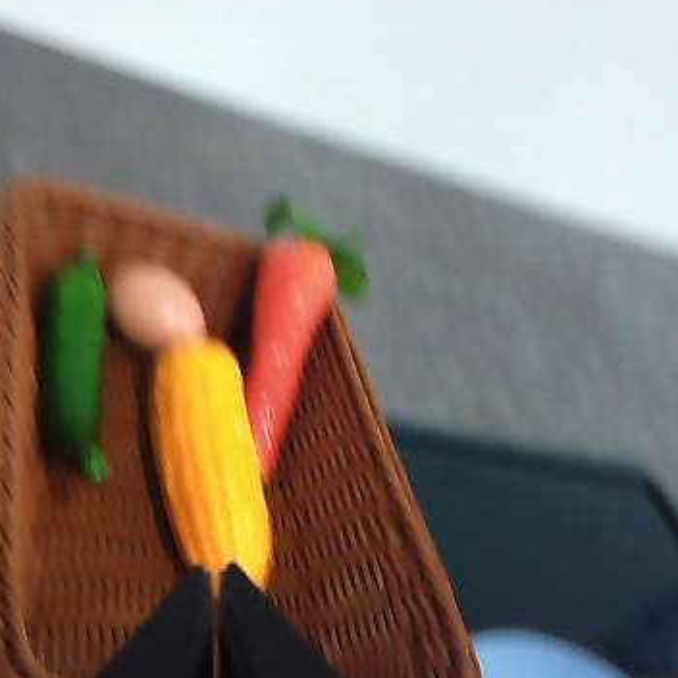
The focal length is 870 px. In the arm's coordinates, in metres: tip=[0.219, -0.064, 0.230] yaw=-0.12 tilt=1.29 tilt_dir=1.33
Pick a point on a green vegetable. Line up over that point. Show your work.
Green vegetable: at (74, 361)
Where the gripper would land: below the image
Offset right in the image ≈ -0.004 m
Offset up in the image ≈ 0.244 m
Image right, in the arm's axes = (cos(yaw), sin(yaw)) = (cos(-0.12), sin(-0.12)) = (0.993, -0.120)
Image up, in the arm's axes = (-sin(yaw), cos(yaw)) = (0.120, 0.993)
Move = offset right × image right + offset up × image up = -0.004 × (0.993, -0.120) + 0.244 × (0.120, 0.993) = (0.025, 0.243) m
New position = tip + move = (0.219, -0.064) + (0.025, 0.243) = (0.244, 0.179) m
Distance to move = √(0.025² + 0.243²) = 0.244 m
Lined up before moving (within 0.02 m)? 0.244 ≥ 0.02, so no
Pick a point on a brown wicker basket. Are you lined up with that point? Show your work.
Brown wicker basket: at (47, 638)
Where the gripper would land: below the image
Offset right in the image ≈ 0.012 m
Offset up in the image ≈ 0.122 m
Image right, in the arm's axes = (cos(yaw), sin(yaw)) = (cos(-0.12), sin(-0.12)) = (0.993, -0.120)
Image up, in the arm's axes = (-sin(yaw), cos(yaw)) = (0.120, 0.993)
Move = offset right × image right + offset up × image up = 0.012 × (0.993, -0.120) + 0.122 × (0.120, 0.993) = (0.027, 0.120) m
New position = tip + move = (0.219, -0.064) + (0.027, 0.120) = (0.246, 0.056) m
Distance to move = √(0.027² + 0.120²) = 0.123 m
Lined up (within 0.02 m)? 0.123 ≥ 0.02, so no
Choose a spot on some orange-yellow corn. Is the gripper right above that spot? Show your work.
Orange-yellow corn: at (210, 457)
Where the gripper would land: below the image
Offset right in the image ≈ 0.059 m
Offset up in the image ≈ 0.194 m
Image right, in the arm's axes = (cos(yaw), sin(yaw)) = (cos(-0.12), sin(-0.12)) = (0.993, -0.120)
Image up, in the arm's axes = (-sin(yaw), cos(yaw)) = (0.120, 0.993)
Move = offset right × image right + offset up × image up = 0.059 × (0.993, -0.120) + 0.194 × (0.120, 0.993) = (0.082, 0.186) m
New position = tip + move = (0.219, -0.064) + (0.082, 0.186) = (0.301, 0.122) m
Distance to move = √(0.082² + 0.186²) = 0.203 m
Lined up (within 0.02 m)? 0.203 ≥ 0.02, so no
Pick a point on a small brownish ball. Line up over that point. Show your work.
Small brownish ball: at (155, 301)
Where the gripper would land: below the image
Offset right in the image ≈ 0.028 m
Offset up in the image ≈ 0.297 m
Image right, in the arm's axes = (cos(yaw), sin(yaw)) = (cos(-0.12), sin(-0.12)) = (0.993, -0.120)
Image up, in the arm's axes = (-sin(yaw), cos(yaw)) = (0.120, 0.993)
Move = offset right × image right + offset up × image up = 0.028 × (0.993, -0.120) + 0.297 × (0.120, 0.993) = (0.063, 0.292) m
New position = tip + move = (0.219, -0.064) + (0.063, 0.292) = (0.282, 0.228) m
Distance to move = √(0.063² + 0.292²) = 0.299 m
Lined up before moving (within 0.02 m)? 0.299 ≥ 0.02, so no
